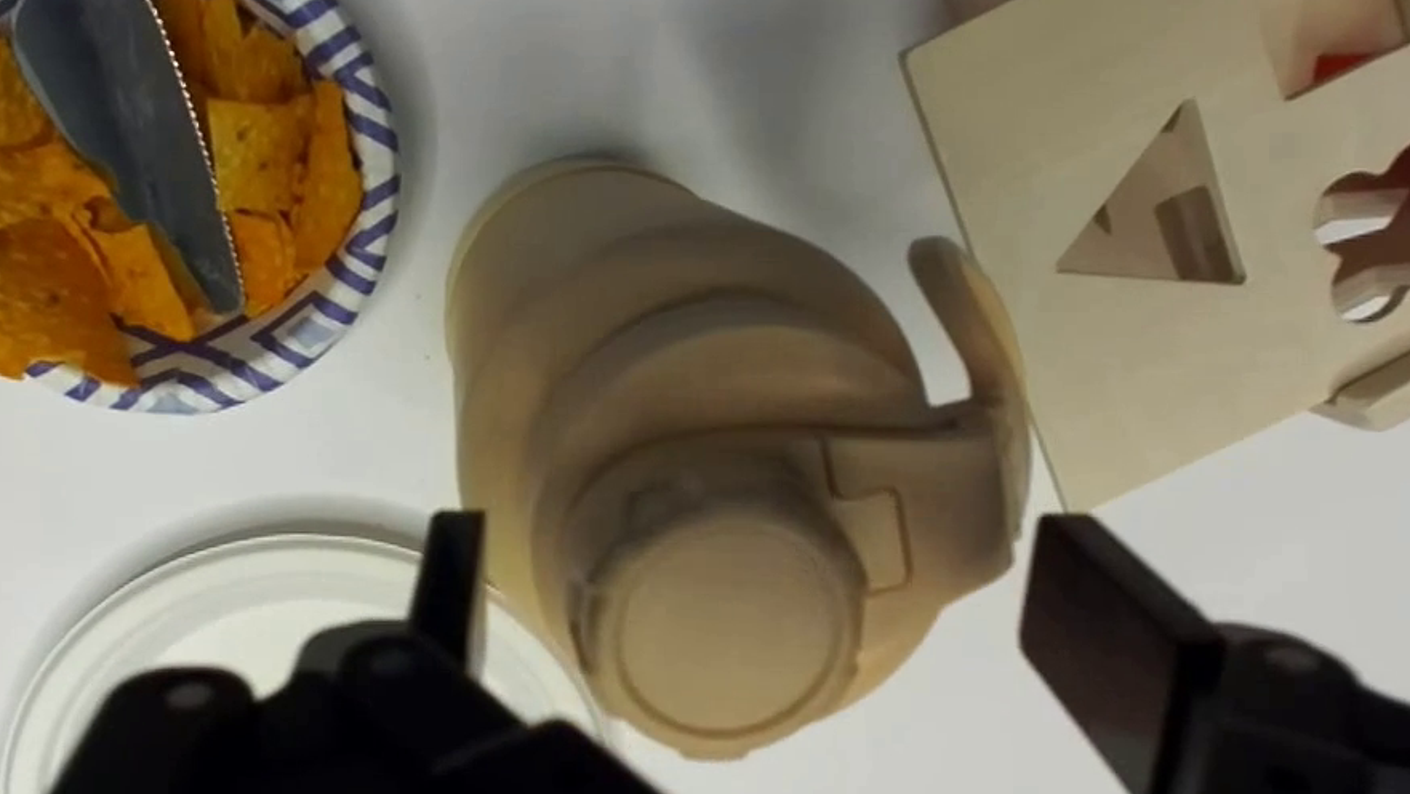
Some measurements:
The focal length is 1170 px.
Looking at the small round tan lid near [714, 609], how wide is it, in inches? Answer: Around 1.6 inches
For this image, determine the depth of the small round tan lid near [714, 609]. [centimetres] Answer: Around 15.8 centimetres
